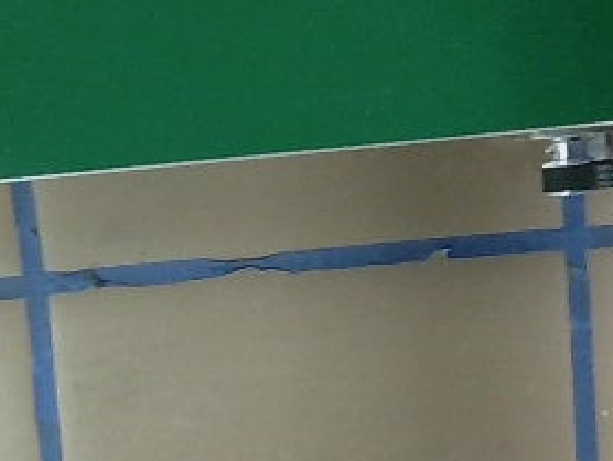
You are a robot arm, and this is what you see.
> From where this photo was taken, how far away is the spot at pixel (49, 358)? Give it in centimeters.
Approximately 44.5cm.
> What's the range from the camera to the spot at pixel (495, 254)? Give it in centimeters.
Approximately 46.2cm.
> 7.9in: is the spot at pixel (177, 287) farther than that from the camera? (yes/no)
Yes.
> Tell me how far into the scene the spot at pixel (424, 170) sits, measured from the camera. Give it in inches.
Approximately 17.9in.
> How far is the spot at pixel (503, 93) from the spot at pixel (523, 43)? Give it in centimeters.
Approximately 2.0cm.
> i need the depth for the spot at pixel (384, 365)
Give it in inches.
Approximately 18.2in.
